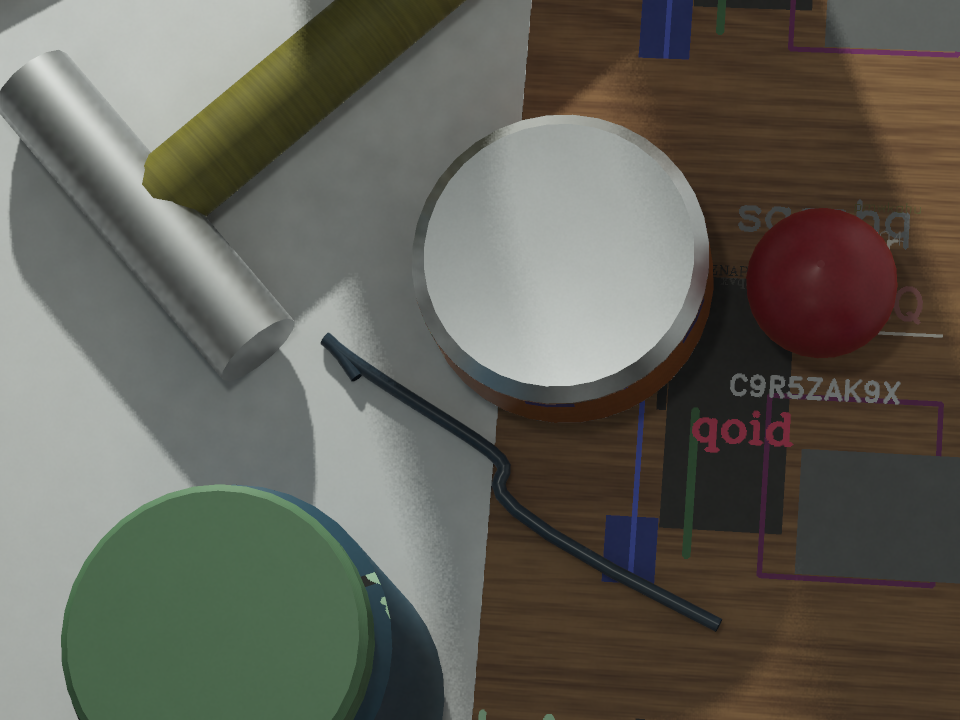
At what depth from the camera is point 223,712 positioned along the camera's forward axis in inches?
30.51

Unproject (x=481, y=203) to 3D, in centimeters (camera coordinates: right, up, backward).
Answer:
(0.0, 4.5, -89.7)

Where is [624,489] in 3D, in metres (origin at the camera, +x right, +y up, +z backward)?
(0.042, -0.037, -0.911)

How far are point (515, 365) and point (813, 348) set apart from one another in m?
0.084

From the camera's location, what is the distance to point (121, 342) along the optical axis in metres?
0.937

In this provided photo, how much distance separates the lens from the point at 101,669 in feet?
2.562

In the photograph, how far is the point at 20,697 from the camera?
3.005 feet

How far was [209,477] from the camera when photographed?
924mm

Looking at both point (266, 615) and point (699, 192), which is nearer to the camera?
point (266, 615)

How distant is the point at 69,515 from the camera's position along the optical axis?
3.041 ft

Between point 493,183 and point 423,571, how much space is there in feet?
0.374

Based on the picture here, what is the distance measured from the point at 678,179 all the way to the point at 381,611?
0.565 ft

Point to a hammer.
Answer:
(206,164)

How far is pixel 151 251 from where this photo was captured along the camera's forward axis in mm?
916

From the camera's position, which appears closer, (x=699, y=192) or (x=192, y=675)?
(x=192, y=675)

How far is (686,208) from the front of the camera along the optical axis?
0.890 m

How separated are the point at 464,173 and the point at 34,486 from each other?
0.522ft
